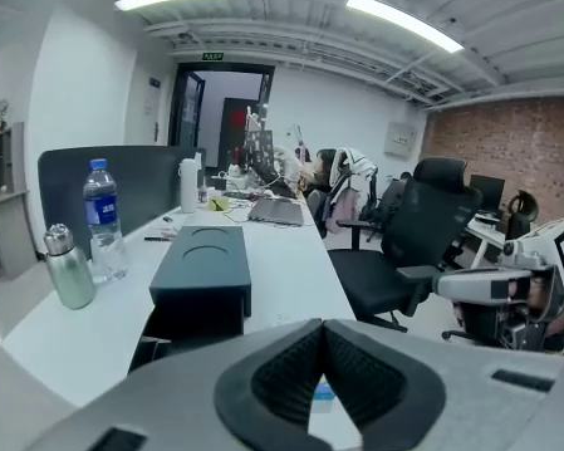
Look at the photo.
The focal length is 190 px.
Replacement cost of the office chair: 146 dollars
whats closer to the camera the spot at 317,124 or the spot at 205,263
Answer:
the spot at 205,263
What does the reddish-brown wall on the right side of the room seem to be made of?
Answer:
Brick
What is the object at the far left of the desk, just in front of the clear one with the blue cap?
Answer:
It is a pale green metallic bottle with a silver lid.
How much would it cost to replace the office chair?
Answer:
146 dollars
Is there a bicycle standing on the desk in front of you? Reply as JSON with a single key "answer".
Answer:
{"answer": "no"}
